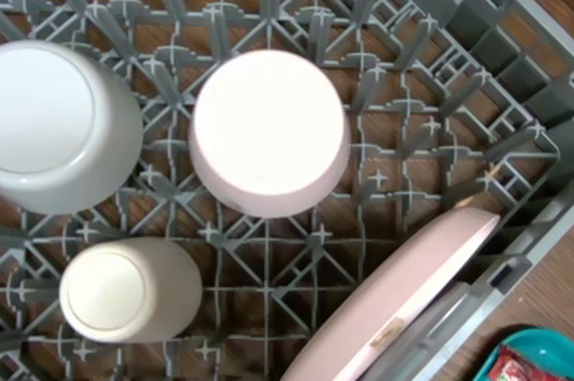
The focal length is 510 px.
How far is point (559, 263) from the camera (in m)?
0.45
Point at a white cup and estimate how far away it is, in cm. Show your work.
Pixel: (46, 113)
Endpoints: (7, 199), (80, 55)
Apparent size = √((80 − 7)² + (199 − 55)²) = 161 px
True size ≈ 10.3 cm
Distance from the camera = focal length × true size / apparent size = 510 × 10.3 / 161 = 32.6 cm
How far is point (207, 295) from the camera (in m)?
0.40
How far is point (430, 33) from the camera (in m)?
0.40
